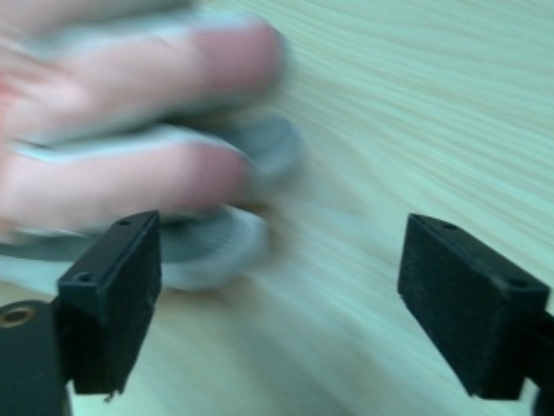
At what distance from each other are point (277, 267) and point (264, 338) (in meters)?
0.027

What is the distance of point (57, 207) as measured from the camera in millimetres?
104

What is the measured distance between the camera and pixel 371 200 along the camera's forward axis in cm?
16.1

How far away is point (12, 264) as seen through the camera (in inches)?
5.03

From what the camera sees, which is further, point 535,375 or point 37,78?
point 37,78

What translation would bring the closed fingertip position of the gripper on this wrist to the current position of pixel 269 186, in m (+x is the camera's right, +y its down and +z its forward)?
(-0.002, -0.016, 0.050)

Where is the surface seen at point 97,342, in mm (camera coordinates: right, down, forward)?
(-32, 24, 63)

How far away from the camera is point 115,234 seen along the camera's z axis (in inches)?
3.03

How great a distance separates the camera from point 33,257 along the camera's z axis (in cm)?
12.7

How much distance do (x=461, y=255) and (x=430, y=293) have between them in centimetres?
1.5

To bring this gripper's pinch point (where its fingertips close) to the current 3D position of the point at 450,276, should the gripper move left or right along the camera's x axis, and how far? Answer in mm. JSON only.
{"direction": "right", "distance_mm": 38}

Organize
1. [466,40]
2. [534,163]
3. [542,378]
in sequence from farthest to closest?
[466,40], [534,163], [542,378]

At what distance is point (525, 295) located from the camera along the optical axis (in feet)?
0.224

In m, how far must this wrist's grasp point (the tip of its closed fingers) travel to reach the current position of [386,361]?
0.060

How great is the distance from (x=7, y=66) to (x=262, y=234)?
0.102 meters

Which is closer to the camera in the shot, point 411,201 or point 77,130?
point 77,130

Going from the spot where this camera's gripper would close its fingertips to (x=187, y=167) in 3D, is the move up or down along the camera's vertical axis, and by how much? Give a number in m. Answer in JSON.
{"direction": "up", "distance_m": 0.018}

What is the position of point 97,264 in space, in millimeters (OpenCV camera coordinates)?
(-33, 10, 66)

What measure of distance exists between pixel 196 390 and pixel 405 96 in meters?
0.163

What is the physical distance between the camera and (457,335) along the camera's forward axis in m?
0.081

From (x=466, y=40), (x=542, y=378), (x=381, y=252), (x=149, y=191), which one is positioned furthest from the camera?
(x=466, y=40)

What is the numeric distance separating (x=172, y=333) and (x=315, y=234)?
6.6cm

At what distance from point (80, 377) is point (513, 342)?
0.258ft

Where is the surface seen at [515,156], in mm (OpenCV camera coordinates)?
(103, -22, 173)

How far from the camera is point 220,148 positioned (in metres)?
0.107

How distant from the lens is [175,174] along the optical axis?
10.2cm
